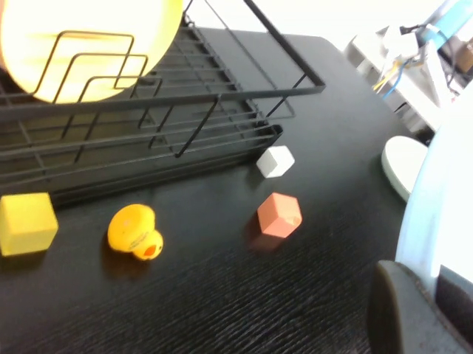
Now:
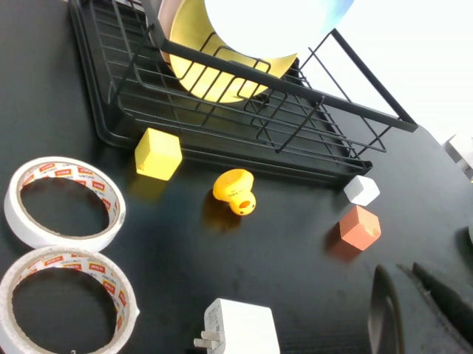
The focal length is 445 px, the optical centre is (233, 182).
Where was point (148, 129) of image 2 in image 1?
[5, 198]
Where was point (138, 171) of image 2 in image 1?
[5, 253]
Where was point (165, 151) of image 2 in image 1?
[33, 227]
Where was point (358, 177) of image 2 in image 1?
[269, 150]
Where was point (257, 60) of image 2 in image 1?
[127, 44]
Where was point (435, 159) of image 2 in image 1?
[341, 79]
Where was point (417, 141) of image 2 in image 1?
[320, 62]
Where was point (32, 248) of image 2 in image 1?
out of view
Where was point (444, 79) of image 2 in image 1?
out of view
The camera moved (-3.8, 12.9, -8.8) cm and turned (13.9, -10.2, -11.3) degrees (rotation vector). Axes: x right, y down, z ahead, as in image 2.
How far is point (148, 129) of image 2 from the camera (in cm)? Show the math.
Match in image 1: (5, 198)
Lens distortion: small
With the camera's turn undone = (5, 198) rotated by (-13.9, 10.2, 11.3) degrees = (84, 267)
Shift in y = 267 − 129 = 138 px
Pixels from centre = 267 − 182 = 85 px
Depth = (focal length × move down − pixels from centre × move ahead) / shift = (445 × 12.9 − 85 × (-8.8)) / 138 = (5740.5 − (-748)) / 138 = 6488.5 / 138 = 47.0 cm
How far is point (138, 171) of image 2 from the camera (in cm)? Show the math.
Match in image 1: (5, 253)
Lens distortion: small
With the camera's turn undone = (5, 253) rotated by (-13.9, 10.2, 11.3) degrees = (68, 321)
Shift in y = 321 − 171 = 150 px
Pixels from centre = 321 − 182 = 139 px
Depth = (focal length × move down − pixels from centre × move ahead) / shift = (445 × 12.9 − 139 × (-8.8)) / 150 = (5740.5 − (-1223.2)) / 150 = 6963.7 / 150 = 46.4 cm
